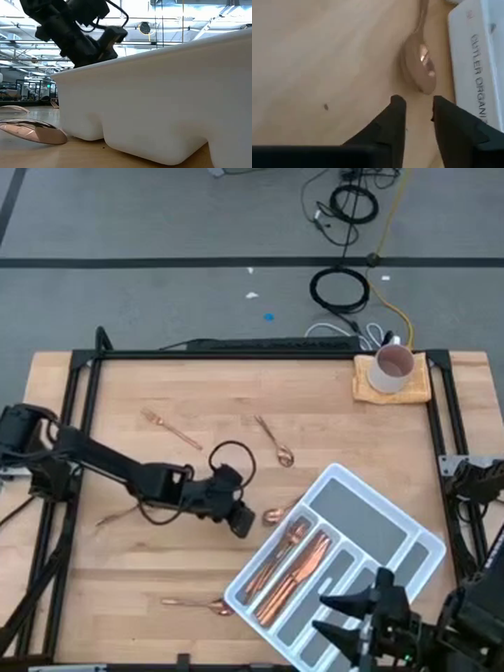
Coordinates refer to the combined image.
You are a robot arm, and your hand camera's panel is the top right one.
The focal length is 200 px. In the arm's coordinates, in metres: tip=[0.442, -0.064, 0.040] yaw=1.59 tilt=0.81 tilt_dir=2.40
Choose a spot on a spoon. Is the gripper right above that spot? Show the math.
Spoon: pixel (420, 66)
Where the gripper would land: (380, 107)
Gap right in the image ~ 0.022 m
Gap up in the image ~ 0.029 m
Image right, in the arm's axes = (cos(yaw), sin(yaw)) = (cos(1.59), sin(1.59)) = (-0.019, 1.000)
Image up, in the arm's axes = (-sin(yaw), cos(yaw)) = (-1.000, -0.019)
Move = gap right * image right + gap up * image up = 0.022 * (-0.019, 1.000) + 0.029 * (-1.000, -0.019) = (-0.029, 0.021) m
New position = tip + move = (0.442, -0.064) + (-0.029, 0.021) = (0.413, -0.043) m
Distance to move = sqrt((-0.029)**2 + 0.021**2) = 0.036 m
Lined up (within 0.02 m)? 0.036 >= 0.02, so no
